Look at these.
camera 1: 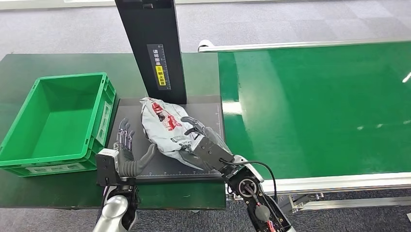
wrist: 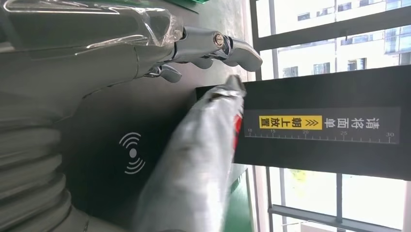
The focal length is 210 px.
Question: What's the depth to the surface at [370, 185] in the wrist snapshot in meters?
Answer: It's roughly 2.69 m from the lens.

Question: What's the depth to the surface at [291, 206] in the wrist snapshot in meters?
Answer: Looks like 3.28 m.

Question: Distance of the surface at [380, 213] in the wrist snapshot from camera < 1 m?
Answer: Nope.

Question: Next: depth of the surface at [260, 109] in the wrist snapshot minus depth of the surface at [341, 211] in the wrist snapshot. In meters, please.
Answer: Approximately -2.55 m.

